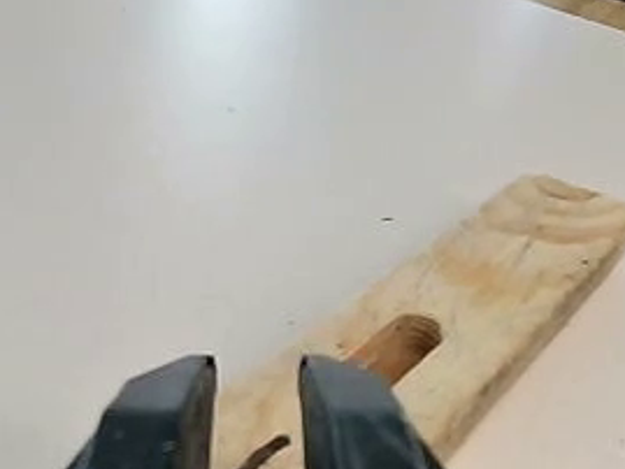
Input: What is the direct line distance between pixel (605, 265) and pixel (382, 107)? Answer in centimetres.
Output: 11.5 centimetres
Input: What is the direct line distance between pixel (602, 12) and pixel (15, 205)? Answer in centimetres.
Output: 45.9 centimetres
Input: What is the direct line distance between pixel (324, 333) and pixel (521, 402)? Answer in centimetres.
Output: 5.5 centimetres
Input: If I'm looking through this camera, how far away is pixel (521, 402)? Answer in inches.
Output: 6.6 inches
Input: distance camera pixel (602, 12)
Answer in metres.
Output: 0.525 metres
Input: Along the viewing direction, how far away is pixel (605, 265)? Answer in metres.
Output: 0.201 metres
